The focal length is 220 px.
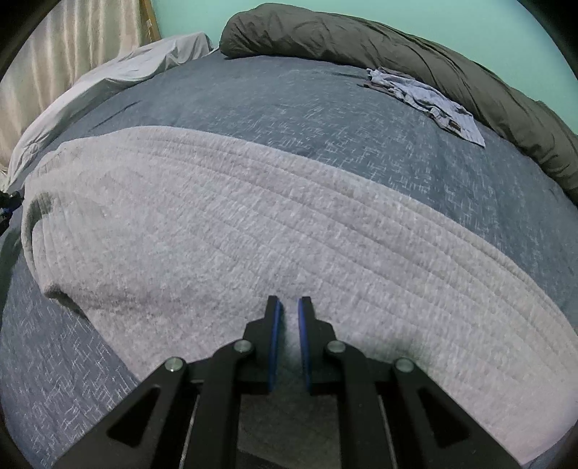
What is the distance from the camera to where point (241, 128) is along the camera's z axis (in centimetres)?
24.8

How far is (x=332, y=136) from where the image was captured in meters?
0.237

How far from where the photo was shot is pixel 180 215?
158 mm

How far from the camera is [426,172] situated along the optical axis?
0.213 m

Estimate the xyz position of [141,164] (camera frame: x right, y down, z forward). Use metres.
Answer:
(-0.164, -0.094, 0.192)

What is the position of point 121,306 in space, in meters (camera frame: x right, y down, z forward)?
(-0.122, 0.041, 0.123)

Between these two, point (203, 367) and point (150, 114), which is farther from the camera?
point (150, 114)

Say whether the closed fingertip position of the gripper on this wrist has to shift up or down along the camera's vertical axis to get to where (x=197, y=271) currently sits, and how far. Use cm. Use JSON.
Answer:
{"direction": "up", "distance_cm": 2.3}

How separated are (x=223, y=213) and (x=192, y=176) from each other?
0.190 feet

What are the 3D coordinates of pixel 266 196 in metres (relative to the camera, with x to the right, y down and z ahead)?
(-0.017, -0.039, 0.157)

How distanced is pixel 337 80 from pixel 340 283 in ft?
1.590

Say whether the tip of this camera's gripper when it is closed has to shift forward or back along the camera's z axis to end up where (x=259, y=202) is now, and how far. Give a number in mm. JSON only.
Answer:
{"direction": "forward", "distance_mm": 27}

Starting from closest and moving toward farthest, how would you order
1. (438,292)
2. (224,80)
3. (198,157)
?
(438,292)
(198,157)
(224,80)

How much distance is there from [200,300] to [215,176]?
4.08 inches

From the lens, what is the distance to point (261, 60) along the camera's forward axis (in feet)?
1.675

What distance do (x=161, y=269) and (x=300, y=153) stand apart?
0.168 m

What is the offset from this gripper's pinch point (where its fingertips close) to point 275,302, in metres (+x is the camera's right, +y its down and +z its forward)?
(-0.009, -0.009, -0.015)

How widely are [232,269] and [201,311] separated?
32 millimetres

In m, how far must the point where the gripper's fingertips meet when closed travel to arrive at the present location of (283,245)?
0.040

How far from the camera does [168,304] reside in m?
0.125

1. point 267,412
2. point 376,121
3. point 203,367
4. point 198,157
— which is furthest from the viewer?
point 376,121

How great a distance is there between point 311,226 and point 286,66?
0.573 metres

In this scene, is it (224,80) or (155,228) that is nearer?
(155,228)

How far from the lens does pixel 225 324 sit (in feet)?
0.386

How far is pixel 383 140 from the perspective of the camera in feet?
0.799

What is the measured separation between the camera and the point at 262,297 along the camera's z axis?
12.4 centimetres

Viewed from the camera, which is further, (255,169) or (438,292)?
(255,169)
